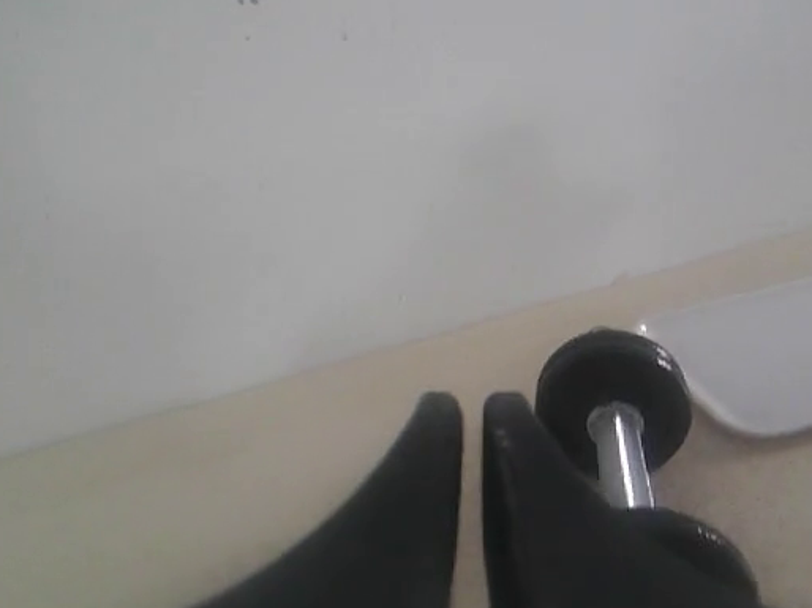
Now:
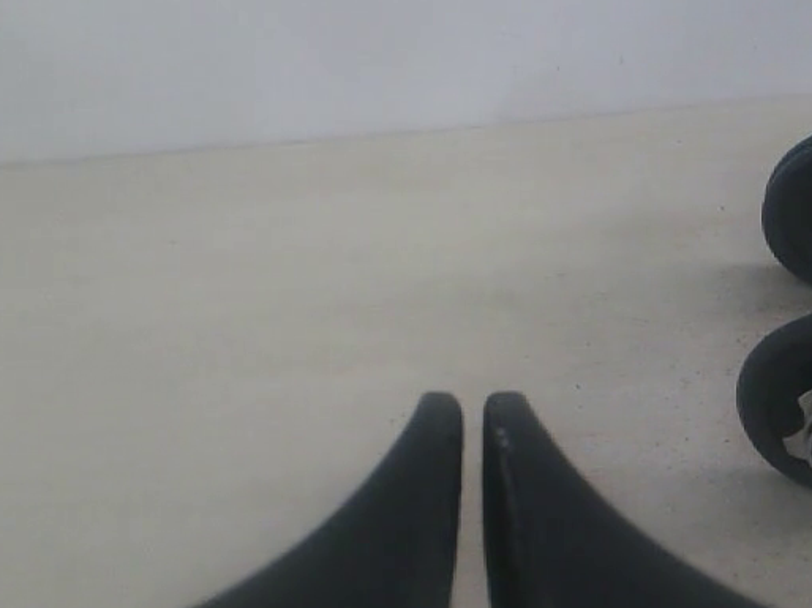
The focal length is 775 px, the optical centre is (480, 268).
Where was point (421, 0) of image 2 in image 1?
[197, 277]
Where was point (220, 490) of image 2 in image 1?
out of view
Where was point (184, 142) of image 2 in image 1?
out of view
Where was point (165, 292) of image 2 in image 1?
out of view
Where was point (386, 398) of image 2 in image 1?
out of view
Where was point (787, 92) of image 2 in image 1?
[551, 297]
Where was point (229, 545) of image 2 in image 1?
out of view
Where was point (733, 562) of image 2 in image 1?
out of view
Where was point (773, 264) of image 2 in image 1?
hidden
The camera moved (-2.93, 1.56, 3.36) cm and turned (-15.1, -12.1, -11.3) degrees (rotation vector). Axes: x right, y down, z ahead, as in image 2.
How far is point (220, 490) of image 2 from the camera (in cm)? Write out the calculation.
Match in image 1: out of view, so can't triangulate
Depth by eye ≈ 35.0 cm
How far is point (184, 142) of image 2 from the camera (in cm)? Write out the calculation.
Match in image 1: out of view, so can't triangulate
Depth by eye ≈ 68.0 cm
